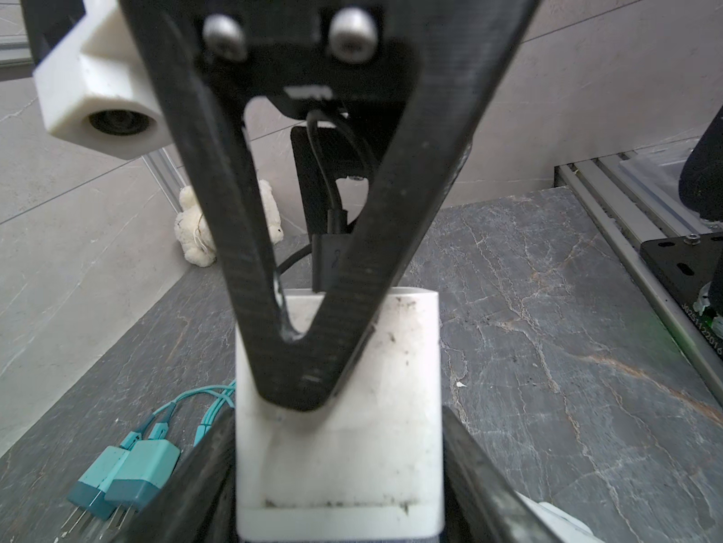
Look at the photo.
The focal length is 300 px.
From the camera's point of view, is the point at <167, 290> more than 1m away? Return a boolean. false
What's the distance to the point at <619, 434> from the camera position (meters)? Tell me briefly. The point at <619, 434> sits 0.212m from the camera.
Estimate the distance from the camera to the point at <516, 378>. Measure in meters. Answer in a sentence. The range from the camera to the point at <516, 378> is 0.258m.
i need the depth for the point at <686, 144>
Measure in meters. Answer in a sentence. The range from the camera to the point at <686, 144> is 0.426m.
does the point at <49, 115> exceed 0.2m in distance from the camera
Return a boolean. false
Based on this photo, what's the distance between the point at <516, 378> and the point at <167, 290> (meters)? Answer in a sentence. The Euclidean distance from the point at <516, 378> to the point at <167, 290> measures 0.658m.
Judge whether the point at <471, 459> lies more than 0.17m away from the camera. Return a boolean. false
